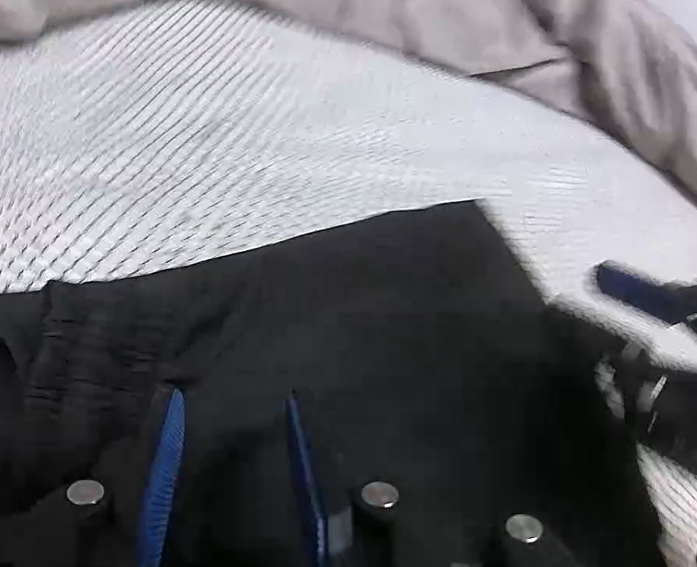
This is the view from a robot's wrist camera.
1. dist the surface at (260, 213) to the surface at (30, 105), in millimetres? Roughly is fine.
162 millimetres.
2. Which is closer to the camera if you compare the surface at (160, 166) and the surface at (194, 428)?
The surface at (194, 428).
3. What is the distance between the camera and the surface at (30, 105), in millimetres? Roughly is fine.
234 millimetres.
